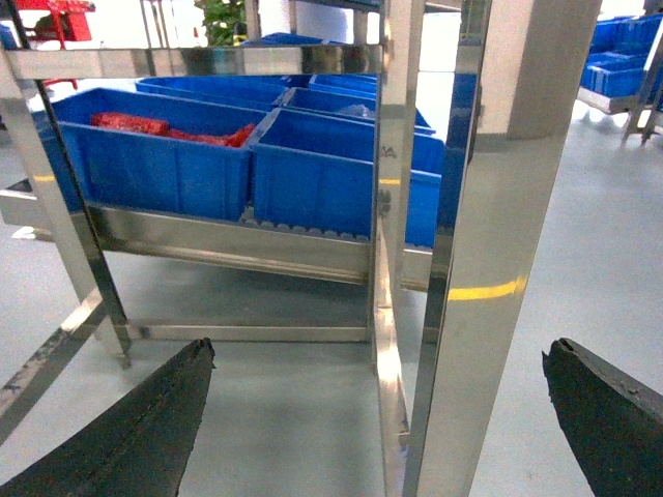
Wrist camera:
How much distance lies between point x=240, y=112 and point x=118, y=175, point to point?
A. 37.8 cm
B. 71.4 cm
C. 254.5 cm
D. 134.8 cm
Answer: A
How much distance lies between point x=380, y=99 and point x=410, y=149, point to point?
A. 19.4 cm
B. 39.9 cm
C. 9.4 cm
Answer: C
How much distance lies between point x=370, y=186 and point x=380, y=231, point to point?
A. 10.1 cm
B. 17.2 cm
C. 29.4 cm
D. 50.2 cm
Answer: B
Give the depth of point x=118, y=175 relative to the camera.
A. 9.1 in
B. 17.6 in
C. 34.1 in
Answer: C
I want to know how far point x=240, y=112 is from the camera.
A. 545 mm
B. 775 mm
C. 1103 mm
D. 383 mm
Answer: C
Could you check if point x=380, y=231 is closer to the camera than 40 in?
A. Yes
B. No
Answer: A
